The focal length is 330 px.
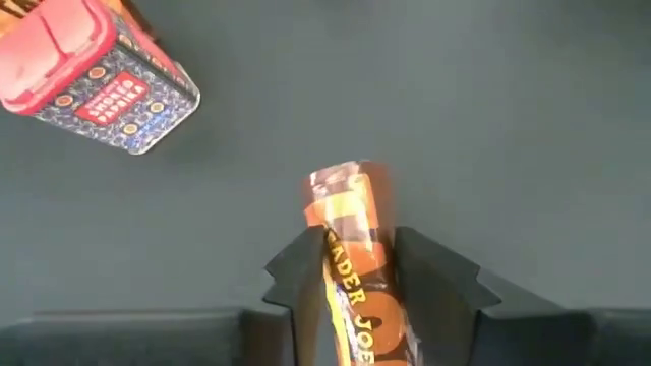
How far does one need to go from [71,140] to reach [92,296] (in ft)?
0.386

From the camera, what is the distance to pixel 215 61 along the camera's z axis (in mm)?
235

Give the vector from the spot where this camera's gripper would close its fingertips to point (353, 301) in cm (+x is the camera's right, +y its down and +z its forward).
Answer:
(-0.3, 1.6, -1.3)

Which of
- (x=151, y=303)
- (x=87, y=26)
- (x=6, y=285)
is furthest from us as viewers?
(x=6, y=285)

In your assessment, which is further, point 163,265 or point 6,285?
point 6,285

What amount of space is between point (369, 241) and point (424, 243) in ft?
0.053

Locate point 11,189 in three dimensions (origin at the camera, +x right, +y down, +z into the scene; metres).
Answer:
(-0.241, 0.004, 0.249)

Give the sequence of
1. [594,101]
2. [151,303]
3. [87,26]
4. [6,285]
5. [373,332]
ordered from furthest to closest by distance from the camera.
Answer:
[6,285] > [151,303] > [594,101] > [87,26] > [373,332]

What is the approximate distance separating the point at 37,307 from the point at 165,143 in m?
0.142

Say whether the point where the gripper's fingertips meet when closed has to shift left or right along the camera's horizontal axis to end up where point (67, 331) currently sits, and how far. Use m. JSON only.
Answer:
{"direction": "left", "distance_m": 0.038}

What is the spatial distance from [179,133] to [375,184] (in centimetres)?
17.6

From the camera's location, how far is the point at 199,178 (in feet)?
0.720

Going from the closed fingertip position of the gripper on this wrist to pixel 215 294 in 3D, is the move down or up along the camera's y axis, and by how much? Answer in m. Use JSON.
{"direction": "down", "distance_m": 0.050}

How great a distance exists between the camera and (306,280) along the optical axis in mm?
75

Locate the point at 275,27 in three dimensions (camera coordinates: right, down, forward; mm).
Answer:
(-37, -110, 231)

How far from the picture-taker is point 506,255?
0.573 feet

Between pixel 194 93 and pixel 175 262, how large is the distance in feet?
0.371

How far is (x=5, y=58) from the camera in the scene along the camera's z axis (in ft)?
0.525

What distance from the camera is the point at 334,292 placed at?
0.327 feet

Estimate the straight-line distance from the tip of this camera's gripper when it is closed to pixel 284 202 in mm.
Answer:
103

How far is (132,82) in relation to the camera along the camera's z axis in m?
0.183

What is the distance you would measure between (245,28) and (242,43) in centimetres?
1.1

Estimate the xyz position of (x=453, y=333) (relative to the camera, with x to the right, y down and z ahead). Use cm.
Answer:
(2.4, 2.9, 6.4)

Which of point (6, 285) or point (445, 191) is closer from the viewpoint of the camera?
point (445, 191)

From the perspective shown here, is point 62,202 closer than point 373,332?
No

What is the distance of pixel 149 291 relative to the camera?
21.1cm

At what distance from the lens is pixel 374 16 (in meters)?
0.217
